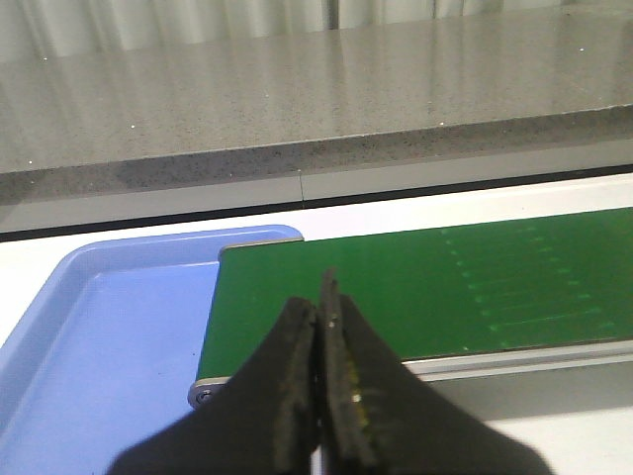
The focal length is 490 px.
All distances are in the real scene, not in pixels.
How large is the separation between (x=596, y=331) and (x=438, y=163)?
0.326 meters

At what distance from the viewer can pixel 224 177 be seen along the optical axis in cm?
61.1

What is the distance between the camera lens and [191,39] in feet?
3.465

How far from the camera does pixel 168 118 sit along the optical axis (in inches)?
27.41

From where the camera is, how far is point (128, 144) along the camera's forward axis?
62.4 cm

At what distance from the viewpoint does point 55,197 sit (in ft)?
2.000

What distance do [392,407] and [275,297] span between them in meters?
0.331

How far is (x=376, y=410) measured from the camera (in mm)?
67

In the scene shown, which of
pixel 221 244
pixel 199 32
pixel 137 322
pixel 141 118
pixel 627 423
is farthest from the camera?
pixel 199 32

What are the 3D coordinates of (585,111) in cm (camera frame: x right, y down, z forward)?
(32.1, -12.8, 59.0)

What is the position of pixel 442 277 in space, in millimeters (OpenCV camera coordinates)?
(100, 48, 391)

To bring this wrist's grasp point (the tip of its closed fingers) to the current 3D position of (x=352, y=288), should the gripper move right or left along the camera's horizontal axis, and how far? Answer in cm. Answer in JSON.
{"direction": "right", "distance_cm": 2.9}

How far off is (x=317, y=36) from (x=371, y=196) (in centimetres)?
54.0

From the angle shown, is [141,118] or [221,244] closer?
[221,244]

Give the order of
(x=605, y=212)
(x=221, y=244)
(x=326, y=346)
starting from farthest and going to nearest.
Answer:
1. (x=221, y=244)
2. (x=605, y=212)
3. (x=326, y=346)

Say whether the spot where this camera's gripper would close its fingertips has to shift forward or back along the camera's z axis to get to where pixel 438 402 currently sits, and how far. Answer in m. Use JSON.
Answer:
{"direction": "back", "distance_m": 0.045}

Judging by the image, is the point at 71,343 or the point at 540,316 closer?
the point at 540,316

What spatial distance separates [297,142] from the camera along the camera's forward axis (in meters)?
0.591

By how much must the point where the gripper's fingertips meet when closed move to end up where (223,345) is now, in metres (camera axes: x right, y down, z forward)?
(-0.067, 0.059, 0.236)

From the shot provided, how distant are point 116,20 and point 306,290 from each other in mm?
896

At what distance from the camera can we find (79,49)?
106.6 cm

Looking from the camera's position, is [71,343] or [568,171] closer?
[71,343]

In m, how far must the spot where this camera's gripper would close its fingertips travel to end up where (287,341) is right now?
0.031

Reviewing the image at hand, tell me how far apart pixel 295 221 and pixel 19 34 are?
841 mm

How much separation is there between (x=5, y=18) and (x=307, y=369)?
122.9cm

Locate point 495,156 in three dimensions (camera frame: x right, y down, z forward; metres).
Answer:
(0.225, -0.077, 0.620)

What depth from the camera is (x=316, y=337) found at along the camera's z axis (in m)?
0.105
